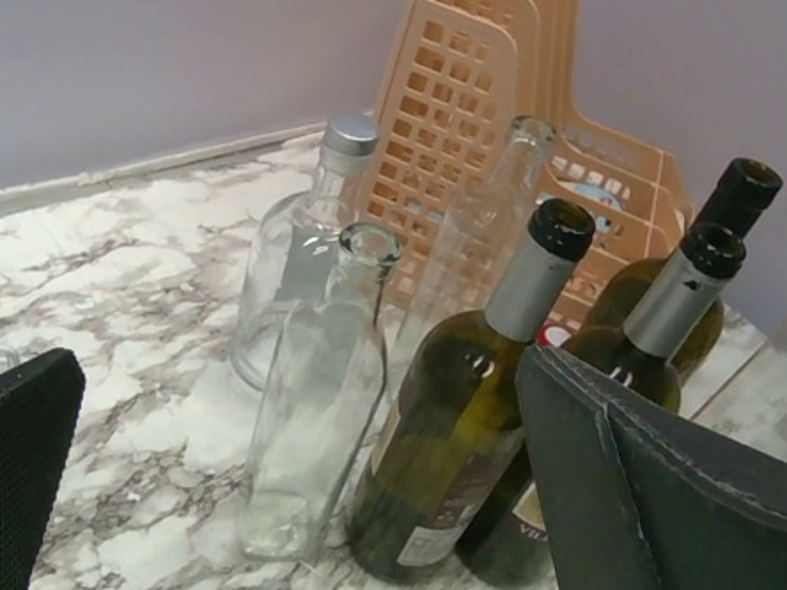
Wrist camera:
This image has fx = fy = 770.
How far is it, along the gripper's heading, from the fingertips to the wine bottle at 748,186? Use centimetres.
Approx. 21.6 centimetres
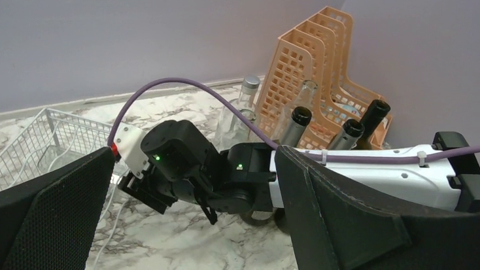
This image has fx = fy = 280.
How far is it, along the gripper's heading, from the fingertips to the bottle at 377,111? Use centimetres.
Approx. 21.6 centimetres
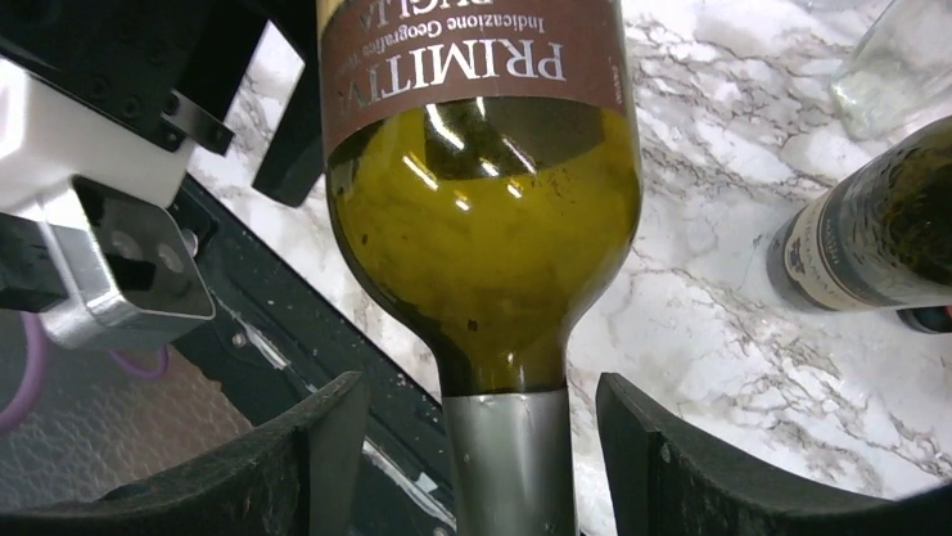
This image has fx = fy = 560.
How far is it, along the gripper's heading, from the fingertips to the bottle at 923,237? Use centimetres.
Approx. 7.1 centimetres
